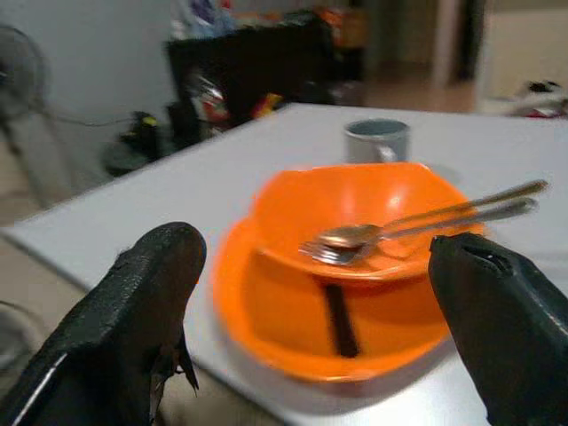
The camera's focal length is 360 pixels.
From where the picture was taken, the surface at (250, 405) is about twenty-three centimetres away.
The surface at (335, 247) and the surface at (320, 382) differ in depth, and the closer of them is the surface at (320, 382).
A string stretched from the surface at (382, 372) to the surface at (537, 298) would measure seventeen centimetres.
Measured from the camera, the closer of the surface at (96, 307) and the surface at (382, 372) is the surface at (96, 307).
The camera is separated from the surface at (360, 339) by twenty-five centimetres.
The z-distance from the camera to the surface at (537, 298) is seven centimetres.
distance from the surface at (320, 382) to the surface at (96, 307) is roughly twenty centimetres
